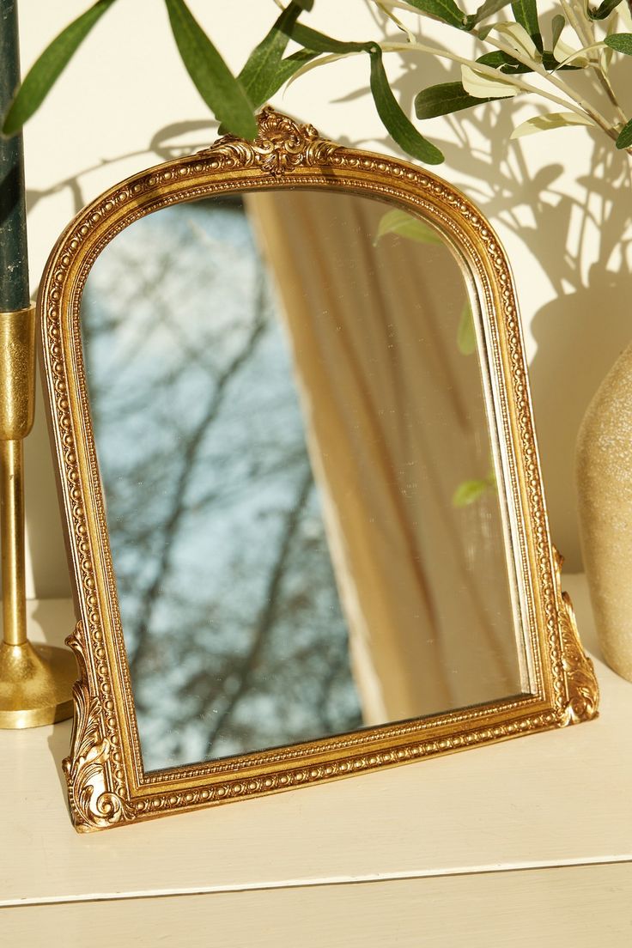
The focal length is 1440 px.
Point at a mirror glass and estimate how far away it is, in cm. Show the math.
Location: (294, 473)
Edges: (252, 193), (332, 734)
Apparent span = √((332 - 252)² + (734 - 193)²) = 547 px
Physical span ≈ 25.9 cm
Distance from the camera = focal length · physical span / apparent span = 1440 · 25.9 / 547 = 68.2 cm
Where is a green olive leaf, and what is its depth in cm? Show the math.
Location: (398, 116)
Edges: (369, 53), (428, 164)
Apparent span = √((428 - 369)² + (164 - 53)²) = 126 px
Physical span ≈ 5.6 cm
Distance from the camera = focal length · physical span / apparent span = 1440 · 5.6 / 126 = 64.0 cm
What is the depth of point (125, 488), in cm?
65.9
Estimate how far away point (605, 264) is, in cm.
87.0
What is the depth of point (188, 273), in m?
0.682
